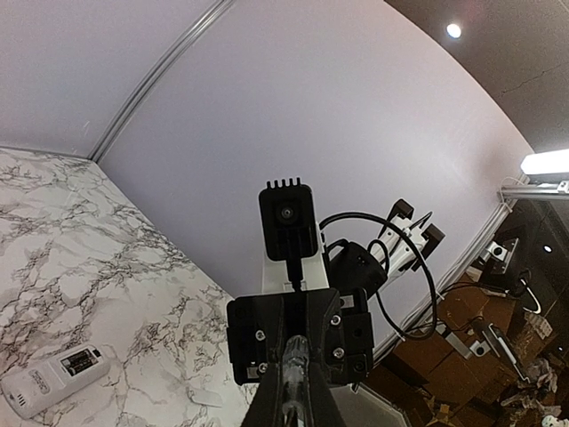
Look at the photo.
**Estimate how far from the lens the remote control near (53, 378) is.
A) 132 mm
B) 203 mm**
B

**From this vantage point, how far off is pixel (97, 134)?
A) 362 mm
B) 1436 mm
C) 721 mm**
C

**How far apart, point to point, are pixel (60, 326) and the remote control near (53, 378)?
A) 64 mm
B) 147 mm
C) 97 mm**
C

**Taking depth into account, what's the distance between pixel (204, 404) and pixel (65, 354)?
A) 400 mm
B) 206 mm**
B

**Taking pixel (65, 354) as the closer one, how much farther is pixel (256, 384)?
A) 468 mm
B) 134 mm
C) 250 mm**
C

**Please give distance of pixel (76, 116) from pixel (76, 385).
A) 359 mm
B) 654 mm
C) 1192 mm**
B

